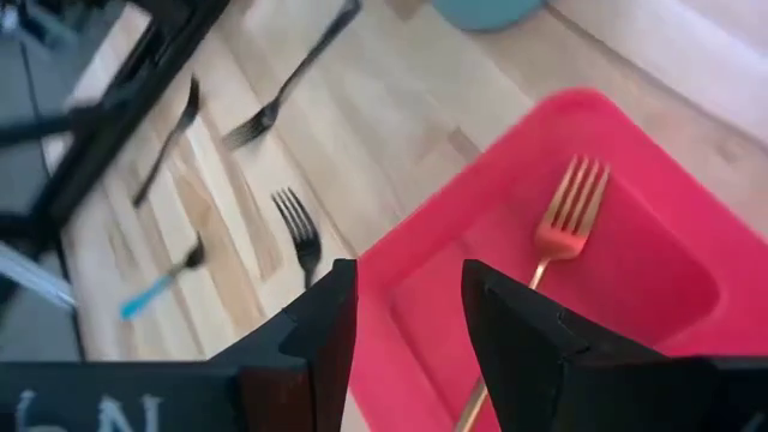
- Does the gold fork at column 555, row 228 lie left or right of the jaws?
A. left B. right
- B. right
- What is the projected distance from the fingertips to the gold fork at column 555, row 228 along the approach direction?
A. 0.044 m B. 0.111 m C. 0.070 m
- B. 0.111 m
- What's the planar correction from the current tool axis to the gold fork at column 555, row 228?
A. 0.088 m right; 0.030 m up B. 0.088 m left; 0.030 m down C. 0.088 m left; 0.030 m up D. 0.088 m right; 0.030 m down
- D. 0.088 m right; 0.030 m down
